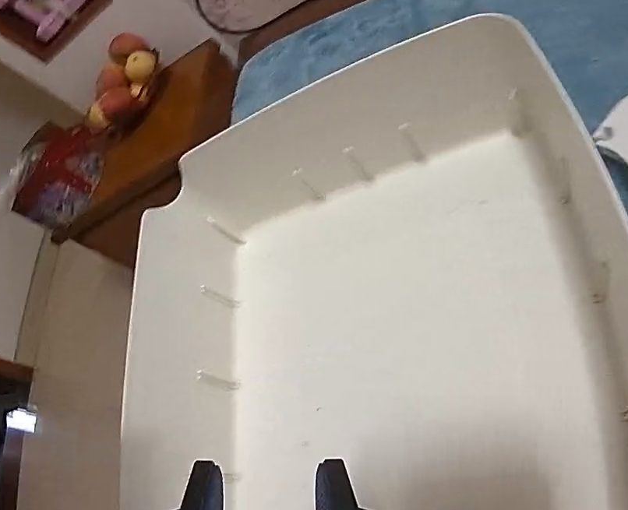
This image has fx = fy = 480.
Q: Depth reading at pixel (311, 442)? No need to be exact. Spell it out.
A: twenty-six centimetres
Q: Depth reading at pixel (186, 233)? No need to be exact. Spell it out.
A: thirty-one centimetres
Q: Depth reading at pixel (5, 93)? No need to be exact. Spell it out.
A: two hundred eleven centimetres
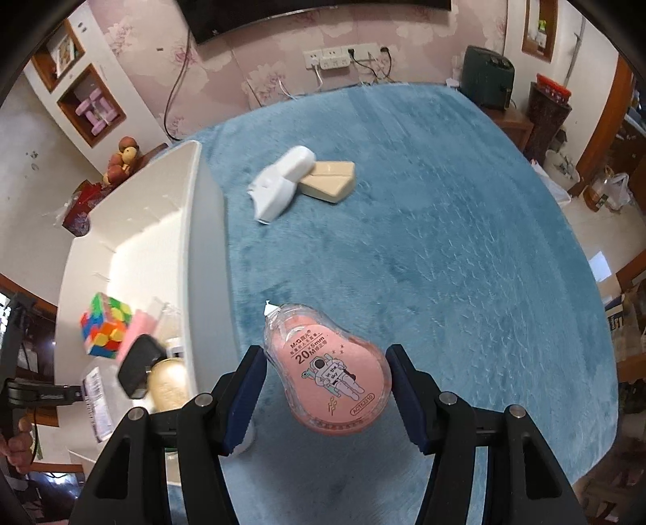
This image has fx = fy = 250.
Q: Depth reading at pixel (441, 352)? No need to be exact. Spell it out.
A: eighteen centimetres
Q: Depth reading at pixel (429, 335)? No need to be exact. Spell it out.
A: nineteen centimetres
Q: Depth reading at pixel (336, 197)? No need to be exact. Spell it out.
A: twenty-four centimetres
